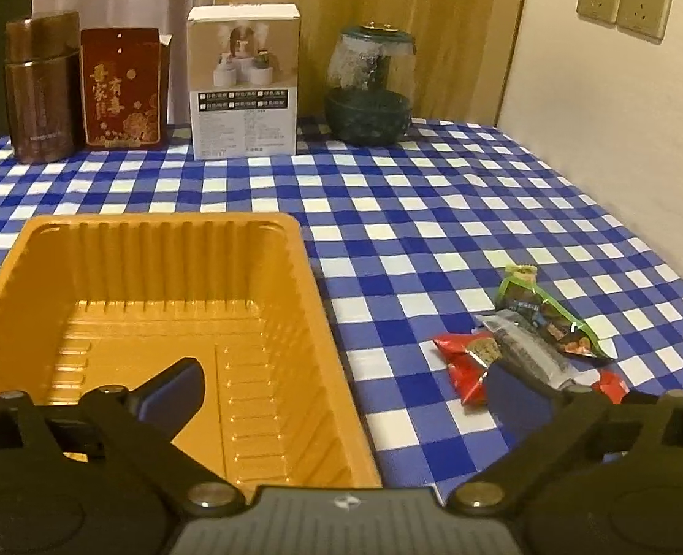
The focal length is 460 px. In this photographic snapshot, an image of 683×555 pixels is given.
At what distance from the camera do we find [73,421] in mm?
79

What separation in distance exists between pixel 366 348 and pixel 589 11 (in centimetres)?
58.4

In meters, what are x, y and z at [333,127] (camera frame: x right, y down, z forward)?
(-0.011, -0.212, 0.625)

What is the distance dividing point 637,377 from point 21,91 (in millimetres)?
736

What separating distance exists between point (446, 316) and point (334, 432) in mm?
188

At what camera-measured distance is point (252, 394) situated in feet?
0.940

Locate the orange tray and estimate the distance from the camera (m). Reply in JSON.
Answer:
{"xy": [9, 306], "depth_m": 0.234}

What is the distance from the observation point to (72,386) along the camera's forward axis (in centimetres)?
26.2

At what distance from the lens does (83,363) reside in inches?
10.96

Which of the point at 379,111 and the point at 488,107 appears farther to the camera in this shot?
the point at 488,107

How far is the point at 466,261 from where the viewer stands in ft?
1.402

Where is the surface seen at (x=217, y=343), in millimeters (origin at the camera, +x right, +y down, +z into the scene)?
(-89, 48, 317)

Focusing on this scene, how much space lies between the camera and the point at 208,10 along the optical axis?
1.567 ft

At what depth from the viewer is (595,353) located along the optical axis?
31.3cm

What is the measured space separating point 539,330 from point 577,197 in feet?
1.095

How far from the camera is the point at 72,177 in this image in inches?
18.90

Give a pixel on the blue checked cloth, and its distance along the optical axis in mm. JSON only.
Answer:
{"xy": [420, 208], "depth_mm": 502}

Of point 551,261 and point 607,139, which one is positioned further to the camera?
point 607,139

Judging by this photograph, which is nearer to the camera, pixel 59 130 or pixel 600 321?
pixel 600 321
